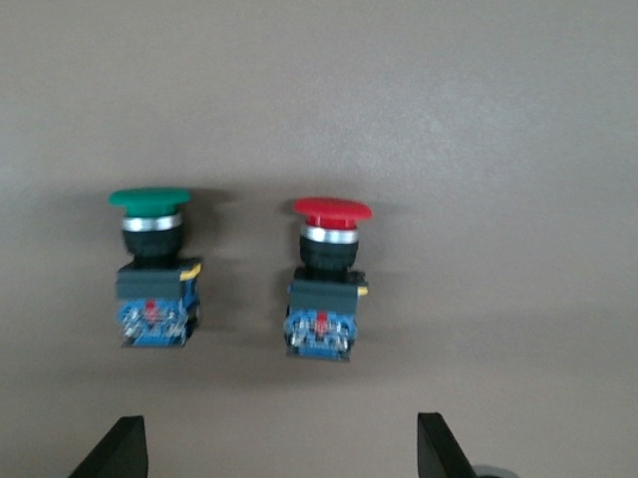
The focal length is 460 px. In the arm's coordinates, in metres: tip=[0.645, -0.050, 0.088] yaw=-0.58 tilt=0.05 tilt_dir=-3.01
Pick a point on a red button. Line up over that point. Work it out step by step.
Red button: pixel (329, 281)
Spot straight below the gripper: (294, 353)
Offset right in the picture ≈ 0.018 m
Offset up in the picture ≈ 0.037 m
Picture right, in the arm's axes = (cos(yaw), sin(yaw)) = (cos(-0.58), sin(-0.58)) = (0.836, -0.548)
Picture up, in the arm's axes = (-sin(yaw), cos(yaw)) = (0.548, 0.836)
Move = offset right × picture right + offset up × picture up = 0.018 × (0.836, -0.548) + 0.037 × (0.548, 0.836) = (0.035, 0.021) m
Target = tip + move = (0.645, -0.050) + (0.035, 0.021) = (0.680, -0.029) m
Distance to move = √(0.035² + 0.021²) = 0.041 m
Lined up to begin with (within 0.02 m)? 0.041 ≥ 0.02, so no
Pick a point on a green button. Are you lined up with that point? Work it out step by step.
Green button: pixel (154, 266)
Spot straight below the gripper: (294, 353)
Offset right in the picture ≈ -0.070 m
Offset up in the picture ≈ 0.044 m
Picture right, in the arm's axes = (cos(yaw), sin(yaw)) = (cos(-0.58), sin(-0.58)) = (0.836, -0.548)
Picture up, in the arm's axes = (-sin(yaw), cos(yaw)) = (0.548, 0.836)
Move = offset right × picture right + offset up × picture up = -0.070 × (0.836, -0.548) + 0.044 × (0.548, 0.836) = (-0.034, 0.075) m
Target = tip + move = (0.645, -0.050) + (-0.034, 0.075) = (0.611, 0.025) m
Distance to move = √((-0.034)² + 0.075²) = 0.082 m
Lined up (within 0.02 m)? 0.082 ≥ 0.02, so no
